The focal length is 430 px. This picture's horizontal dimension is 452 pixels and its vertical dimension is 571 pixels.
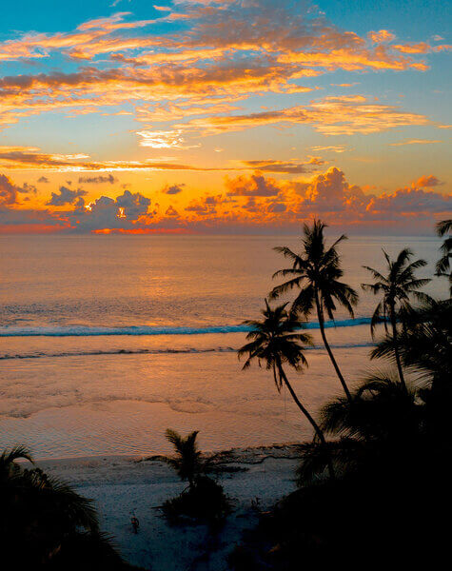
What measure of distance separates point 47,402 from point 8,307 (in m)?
46.8

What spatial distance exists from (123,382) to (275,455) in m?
18.9

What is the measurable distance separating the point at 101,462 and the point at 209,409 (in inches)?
405

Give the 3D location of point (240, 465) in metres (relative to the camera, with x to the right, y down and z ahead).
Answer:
(0.77, 9.71, 23.42)

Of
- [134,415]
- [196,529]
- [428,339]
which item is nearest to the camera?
[428,339]

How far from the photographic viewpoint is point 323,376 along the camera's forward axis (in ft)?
132

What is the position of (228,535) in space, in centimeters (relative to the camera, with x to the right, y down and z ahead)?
(10, 886, 1542)

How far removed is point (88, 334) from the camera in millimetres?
58906

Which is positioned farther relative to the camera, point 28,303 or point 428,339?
point 28,303

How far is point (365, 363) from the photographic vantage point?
151ft

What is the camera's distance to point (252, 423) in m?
30.1

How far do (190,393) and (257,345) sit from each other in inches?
639

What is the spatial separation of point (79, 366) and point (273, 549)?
3497 centimetres

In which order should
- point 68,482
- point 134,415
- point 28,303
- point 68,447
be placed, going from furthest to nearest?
point 28,303, point 134,415, point 68,447, point 68,482

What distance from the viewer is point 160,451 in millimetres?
25859

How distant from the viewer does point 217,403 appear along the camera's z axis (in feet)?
112

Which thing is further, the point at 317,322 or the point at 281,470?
the point at 317,322

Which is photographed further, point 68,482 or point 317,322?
point 317,322

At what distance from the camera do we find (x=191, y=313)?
7288cm

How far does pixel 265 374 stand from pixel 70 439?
20027 millimetres

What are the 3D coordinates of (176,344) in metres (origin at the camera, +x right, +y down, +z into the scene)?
(-6.24, 7.38, 54.81)

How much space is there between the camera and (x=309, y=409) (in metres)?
32.1

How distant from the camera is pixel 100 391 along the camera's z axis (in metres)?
36.5
